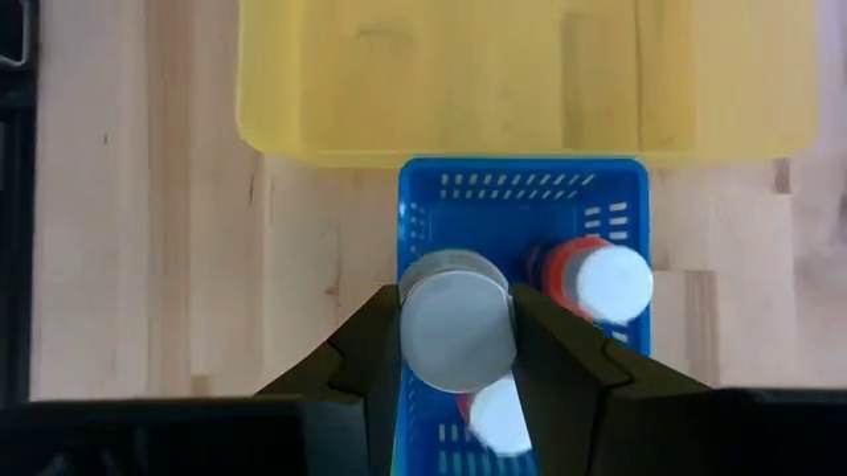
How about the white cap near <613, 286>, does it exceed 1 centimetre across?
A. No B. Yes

B.

